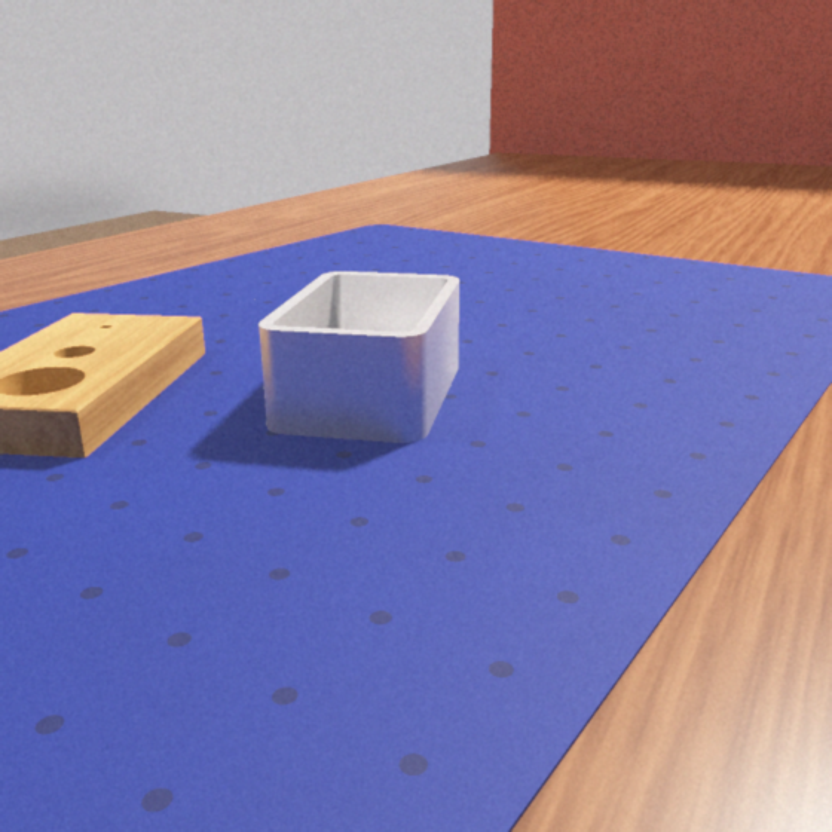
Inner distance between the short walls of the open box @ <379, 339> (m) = 0.066
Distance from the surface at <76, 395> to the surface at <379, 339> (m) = 0.087
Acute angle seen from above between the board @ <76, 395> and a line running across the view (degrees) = 83
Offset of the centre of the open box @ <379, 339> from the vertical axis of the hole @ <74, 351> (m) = 0.097
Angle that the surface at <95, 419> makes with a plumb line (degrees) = 0
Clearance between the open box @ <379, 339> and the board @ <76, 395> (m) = 0.043
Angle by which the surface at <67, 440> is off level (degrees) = 90
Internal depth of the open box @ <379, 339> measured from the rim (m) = 0.028
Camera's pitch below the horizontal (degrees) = 22
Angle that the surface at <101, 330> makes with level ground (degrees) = 1
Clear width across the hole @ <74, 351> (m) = 0.013
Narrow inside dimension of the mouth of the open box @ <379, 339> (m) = 0.041
